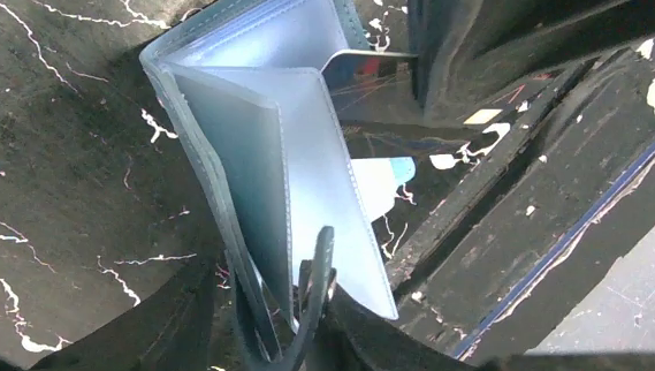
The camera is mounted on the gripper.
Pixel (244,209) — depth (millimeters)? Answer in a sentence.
The distance from the camera to pixel (244,209) is 128 mm.
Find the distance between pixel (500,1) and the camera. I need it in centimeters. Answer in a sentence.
Pixel (500,1) is at a depth of 10.0 cm.
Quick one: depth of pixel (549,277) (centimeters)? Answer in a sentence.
Seen from the camera, pixel (549,277) lies at a depth of 31.5 cm.
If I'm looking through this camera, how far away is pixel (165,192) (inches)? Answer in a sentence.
Looking through the camera, pixel (165,192) is about 7.2 in away.
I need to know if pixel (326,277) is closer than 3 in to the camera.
No.
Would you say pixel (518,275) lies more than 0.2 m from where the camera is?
Yes.
